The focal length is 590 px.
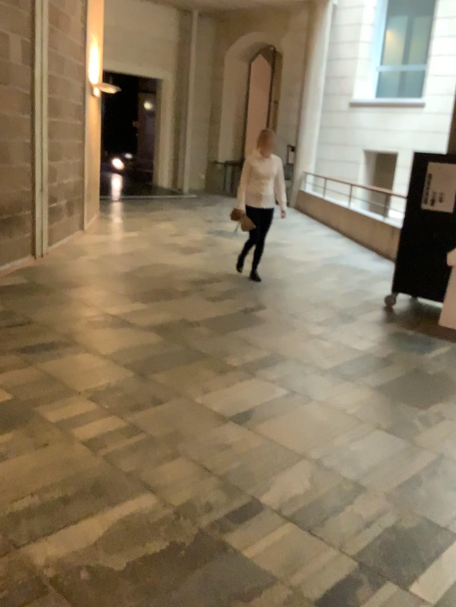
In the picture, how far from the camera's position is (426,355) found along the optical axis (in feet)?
15.1

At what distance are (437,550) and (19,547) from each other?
5.20 ft

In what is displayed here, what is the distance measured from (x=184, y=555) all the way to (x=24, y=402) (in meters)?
1.53

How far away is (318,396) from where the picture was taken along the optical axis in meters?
3.69

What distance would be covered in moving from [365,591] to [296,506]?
0.51 meters

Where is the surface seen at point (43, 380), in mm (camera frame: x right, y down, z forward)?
(-1119, 467, 3602)

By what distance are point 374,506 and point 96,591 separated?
4.02 ft

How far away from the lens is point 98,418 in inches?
125

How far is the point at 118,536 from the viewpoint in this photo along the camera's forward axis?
2.25 metres

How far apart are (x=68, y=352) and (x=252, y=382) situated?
1295 millimetres

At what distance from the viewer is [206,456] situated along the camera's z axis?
288cm

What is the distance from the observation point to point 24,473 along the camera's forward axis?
8.54 feet

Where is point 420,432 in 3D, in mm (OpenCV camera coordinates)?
(1076, 721, 3319)

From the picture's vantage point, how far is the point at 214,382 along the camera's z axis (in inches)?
148

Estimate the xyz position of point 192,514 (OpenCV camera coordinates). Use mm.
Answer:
(-144, 860, 2417)

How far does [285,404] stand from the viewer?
11.6 ft

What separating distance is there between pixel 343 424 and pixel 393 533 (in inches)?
38.2

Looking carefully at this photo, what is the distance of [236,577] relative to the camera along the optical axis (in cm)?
208
